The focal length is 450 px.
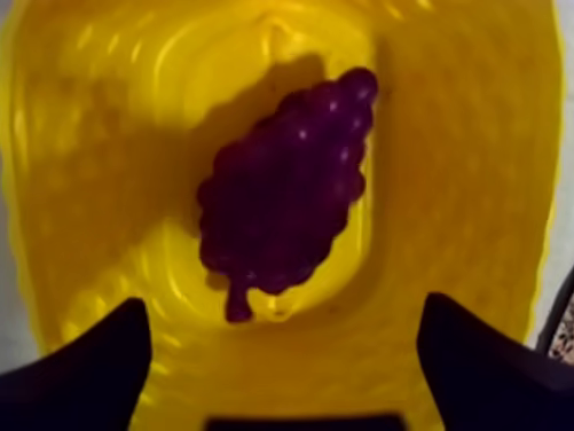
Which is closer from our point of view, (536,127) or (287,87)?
(536,127)

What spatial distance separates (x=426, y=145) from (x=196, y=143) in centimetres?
12.1

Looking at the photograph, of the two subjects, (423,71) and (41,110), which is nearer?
(41,110)

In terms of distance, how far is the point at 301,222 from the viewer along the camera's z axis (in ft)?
0.683

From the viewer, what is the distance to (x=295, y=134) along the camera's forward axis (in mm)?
197

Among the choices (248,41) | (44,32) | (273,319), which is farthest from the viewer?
(273,319)

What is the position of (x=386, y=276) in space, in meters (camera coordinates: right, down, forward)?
(0.058, 0.036, 0.254)

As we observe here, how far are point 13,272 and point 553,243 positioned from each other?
1.209 ft

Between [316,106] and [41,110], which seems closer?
[41,110]

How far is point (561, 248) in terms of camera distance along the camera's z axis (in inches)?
10.51

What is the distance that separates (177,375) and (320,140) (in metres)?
0.143

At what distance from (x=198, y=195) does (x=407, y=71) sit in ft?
0.410

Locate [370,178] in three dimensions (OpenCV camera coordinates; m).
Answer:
(0.047, -0.021, 0.248)

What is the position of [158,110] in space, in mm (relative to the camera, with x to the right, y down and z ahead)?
(-68, -56, 226)

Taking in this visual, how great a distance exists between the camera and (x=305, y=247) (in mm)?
213

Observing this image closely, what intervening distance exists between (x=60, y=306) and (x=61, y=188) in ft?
0.153

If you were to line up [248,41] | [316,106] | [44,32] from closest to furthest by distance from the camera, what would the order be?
[44,32] → [316,106] → [248,41]

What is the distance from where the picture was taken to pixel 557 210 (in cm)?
25.9

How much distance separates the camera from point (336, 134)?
202mm

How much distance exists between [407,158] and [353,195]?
0.133 feet

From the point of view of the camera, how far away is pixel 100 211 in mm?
195

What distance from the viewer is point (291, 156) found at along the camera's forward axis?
7.82 inches

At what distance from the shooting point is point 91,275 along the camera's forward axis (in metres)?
0.186
